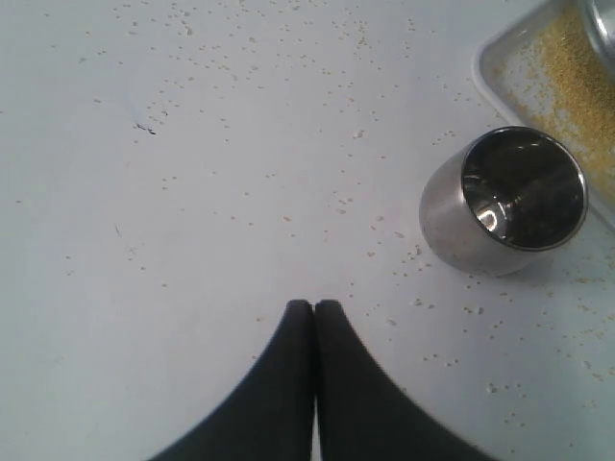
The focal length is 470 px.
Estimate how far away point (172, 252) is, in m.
0.30
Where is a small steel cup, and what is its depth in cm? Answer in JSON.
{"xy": [504, 202], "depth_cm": 30.7}
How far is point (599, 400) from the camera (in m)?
0.29
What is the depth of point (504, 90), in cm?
35.6
